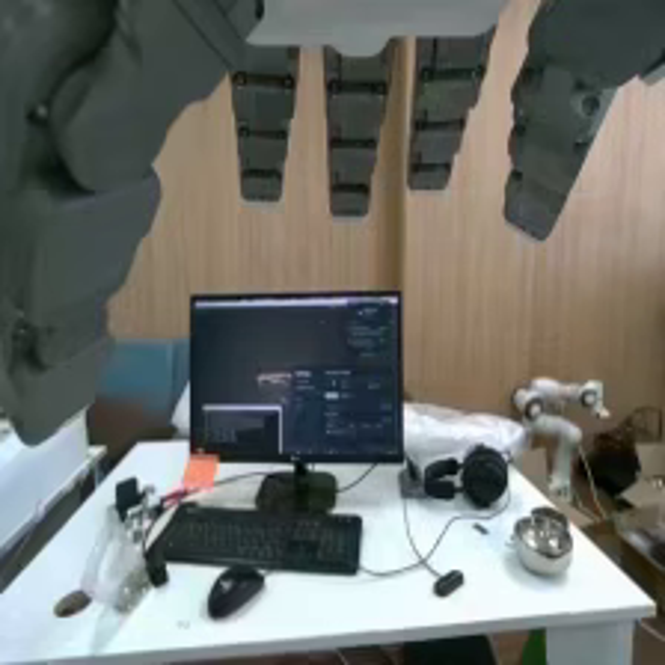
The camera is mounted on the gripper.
distance from the spot at pixel (x=13, y=467) to the monitor seen at (x=295, y=378) is roughly 0.67 meters
The camera sees the monitor seen at (x=295, y=378) at a depth of 1.03 meters.
The picture puts the spot at pixel (x=461, y=188) at a depth of 2.65 meters.
distance from the spot at pixel (x=556, y=598) to the spot at pixel (x=633, y=556) is roughly 1.57 meters
The spot at pixel (x=129, y=378) lies at roughly 2.35 meters from the camera.
Out of the spot at pixel (x=423, y=369) and the spot at pixel (x=556, y=598), the one further from the camera is the spot at pixel (x=423, y=369).
Seen from the camera, the spot at pixel (x=521, y=627) lies at a depth of 0.71 meters.
